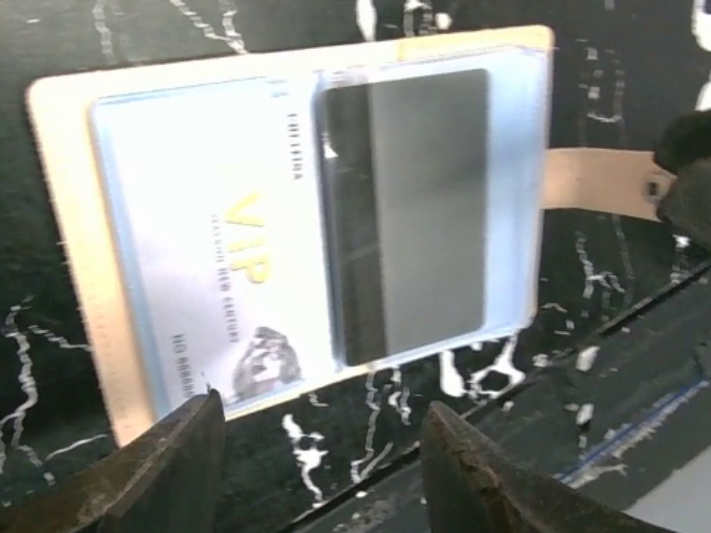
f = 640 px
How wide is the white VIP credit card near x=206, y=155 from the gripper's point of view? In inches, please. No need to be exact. 2 inches.
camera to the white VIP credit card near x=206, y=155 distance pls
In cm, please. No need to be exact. 16 centimeters.
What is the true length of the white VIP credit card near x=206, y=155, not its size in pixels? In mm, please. 94 millimeters.
